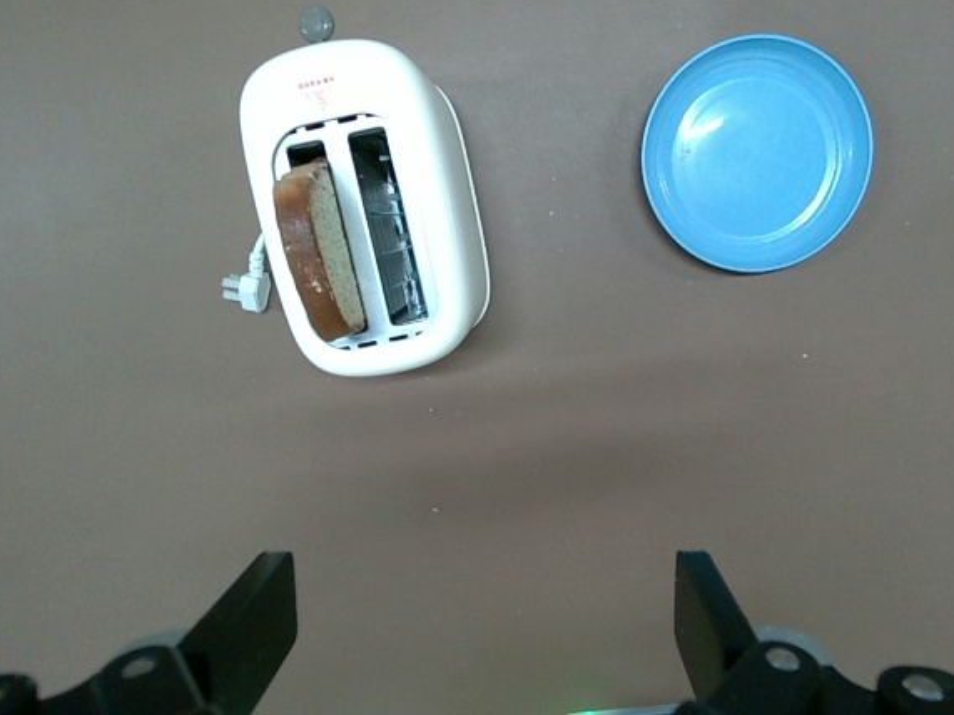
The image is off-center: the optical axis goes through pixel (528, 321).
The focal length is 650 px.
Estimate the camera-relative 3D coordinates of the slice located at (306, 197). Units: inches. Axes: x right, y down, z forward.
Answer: (-4.9, -2.7, 14.4)
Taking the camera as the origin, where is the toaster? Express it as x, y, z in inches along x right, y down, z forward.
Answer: (-4.5, -5.5, 16.3)
